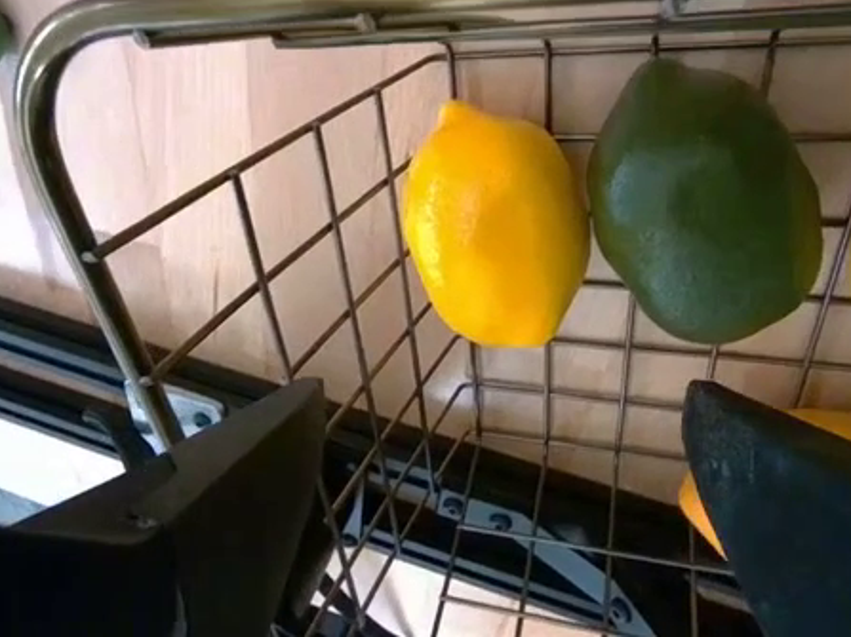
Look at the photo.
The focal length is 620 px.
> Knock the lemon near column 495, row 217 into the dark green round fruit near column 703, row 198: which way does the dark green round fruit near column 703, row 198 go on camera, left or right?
right
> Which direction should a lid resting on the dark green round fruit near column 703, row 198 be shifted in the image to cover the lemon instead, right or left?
left
